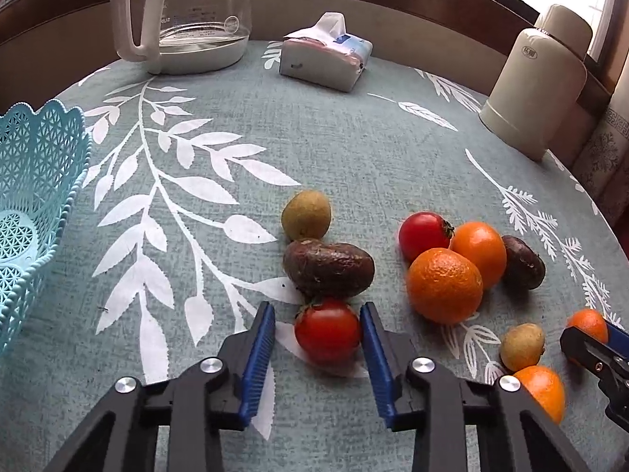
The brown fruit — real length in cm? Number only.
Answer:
3.9
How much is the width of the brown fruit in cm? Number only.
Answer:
2.1
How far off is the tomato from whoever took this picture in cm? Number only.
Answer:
10.9
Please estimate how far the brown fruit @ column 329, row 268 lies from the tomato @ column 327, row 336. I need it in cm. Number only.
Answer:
2.7
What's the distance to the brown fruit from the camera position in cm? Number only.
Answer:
11.5
